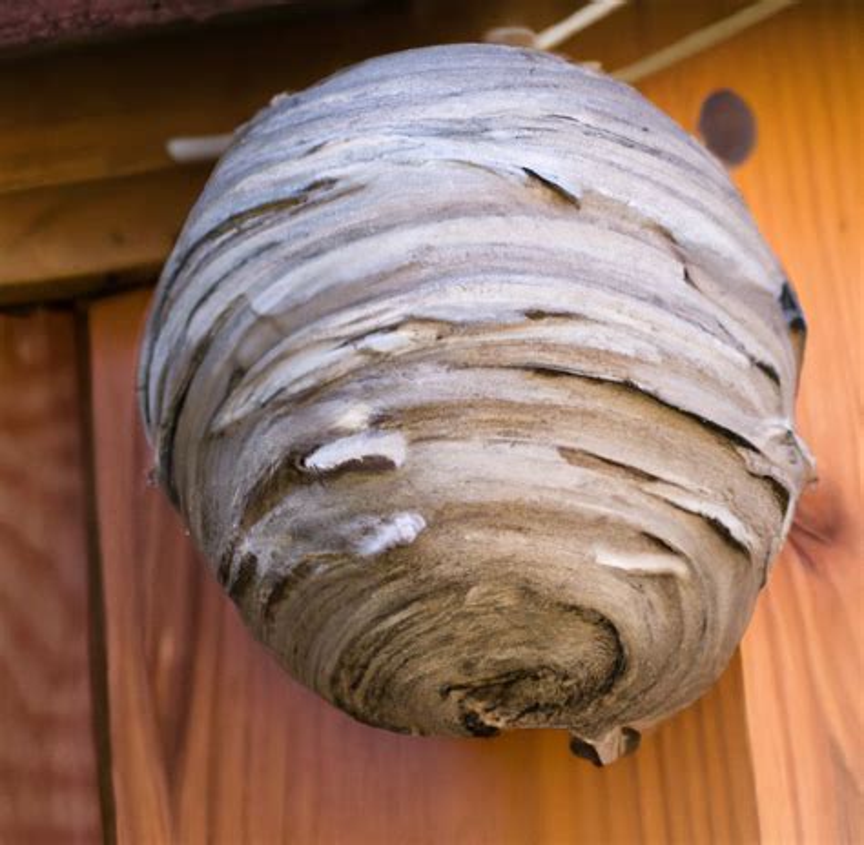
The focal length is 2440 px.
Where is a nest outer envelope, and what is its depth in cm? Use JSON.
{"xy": [480, 396], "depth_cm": 61.1}
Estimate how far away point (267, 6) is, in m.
0.74
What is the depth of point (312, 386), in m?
0.62
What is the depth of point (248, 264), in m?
0.65
